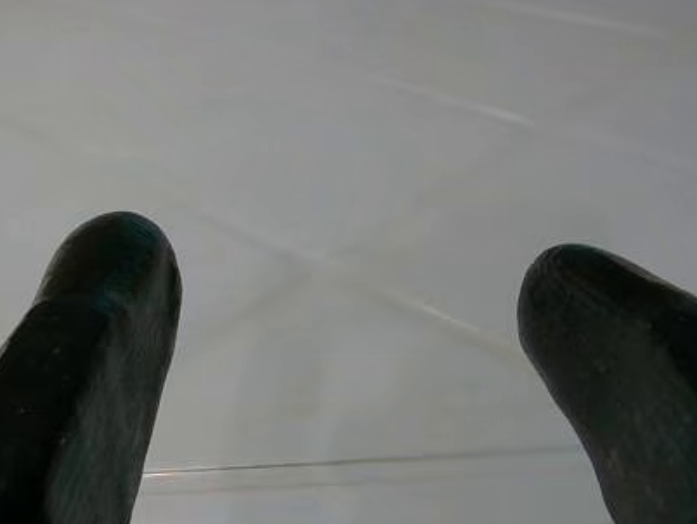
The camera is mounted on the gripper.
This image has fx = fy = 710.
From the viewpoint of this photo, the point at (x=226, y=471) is 16.4 centimetres away.
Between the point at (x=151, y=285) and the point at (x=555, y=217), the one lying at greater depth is the point at (x=555, y=217).
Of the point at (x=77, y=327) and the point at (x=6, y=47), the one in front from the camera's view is the point at (x=77, y=327).
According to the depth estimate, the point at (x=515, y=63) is 32.5 centimetres from the camera.
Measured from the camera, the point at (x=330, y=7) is 39.7 centimetres away.
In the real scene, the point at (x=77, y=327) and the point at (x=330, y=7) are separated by 36.1 centimetres, point to point.
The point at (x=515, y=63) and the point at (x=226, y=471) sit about 23.8 centimetres from each other.
